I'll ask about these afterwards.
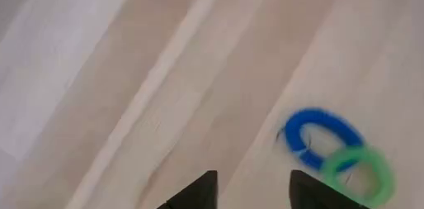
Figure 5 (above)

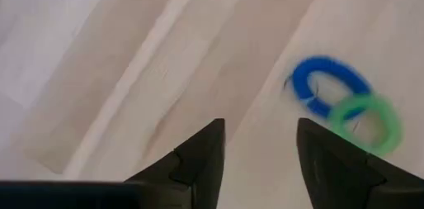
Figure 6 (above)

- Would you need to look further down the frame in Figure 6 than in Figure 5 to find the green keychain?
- no
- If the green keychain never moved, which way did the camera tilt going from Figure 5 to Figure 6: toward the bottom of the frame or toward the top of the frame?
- toward the bottom of the frame
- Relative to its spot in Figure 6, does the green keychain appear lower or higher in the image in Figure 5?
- lower
